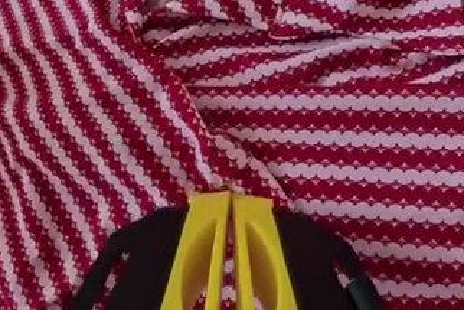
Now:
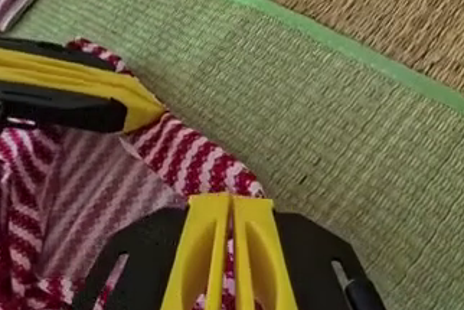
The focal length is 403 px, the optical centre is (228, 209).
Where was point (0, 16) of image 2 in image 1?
out of view
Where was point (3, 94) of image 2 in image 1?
moved
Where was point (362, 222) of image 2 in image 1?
out of view
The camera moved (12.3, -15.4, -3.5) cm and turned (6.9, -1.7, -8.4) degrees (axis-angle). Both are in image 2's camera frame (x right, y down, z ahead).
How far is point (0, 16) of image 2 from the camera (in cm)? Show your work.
Same point in image 1: out of view, so can't triangulate
Depth by eye ≈ 40.8 cm
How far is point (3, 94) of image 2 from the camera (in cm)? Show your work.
Same point in image 1: it moved, so can't triangulate
Depth by eye ≈ 19.5 cm
